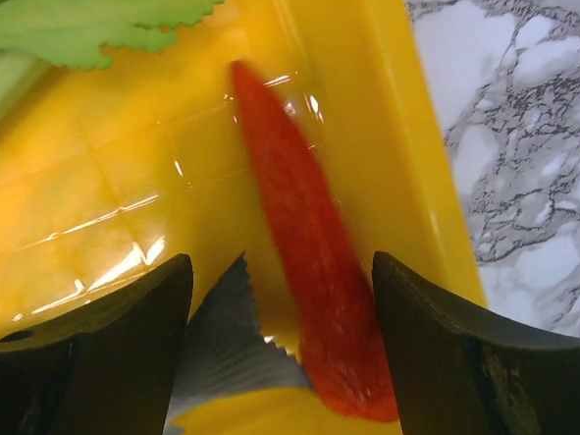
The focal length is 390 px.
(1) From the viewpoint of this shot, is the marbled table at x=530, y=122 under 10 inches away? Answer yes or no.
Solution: yes
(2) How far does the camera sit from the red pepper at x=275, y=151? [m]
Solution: 0.135 meters
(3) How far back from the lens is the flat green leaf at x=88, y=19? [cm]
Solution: 11.4 centimeters
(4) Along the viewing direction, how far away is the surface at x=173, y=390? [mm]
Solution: 131 millimeters
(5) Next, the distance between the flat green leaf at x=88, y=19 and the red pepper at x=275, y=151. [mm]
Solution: 69 millimeters
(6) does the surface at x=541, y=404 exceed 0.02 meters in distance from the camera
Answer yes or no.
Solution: yes
